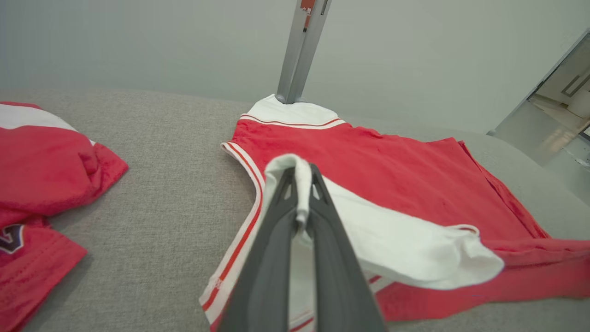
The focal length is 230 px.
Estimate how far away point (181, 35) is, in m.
0.51
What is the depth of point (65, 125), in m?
0.20
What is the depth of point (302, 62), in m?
0.61
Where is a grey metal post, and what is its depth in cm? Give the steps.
Location: (302, 51)
Edge pixels: (286, 46), (314, 53)
Apparent size = √((314 − 286)² + (53 − 46)²) = 29 px
Physical size ≈ 7.6 cm
Depth = focal length × physical size / apparent size = 230 × 7.6 / 29 = 60.3 cm
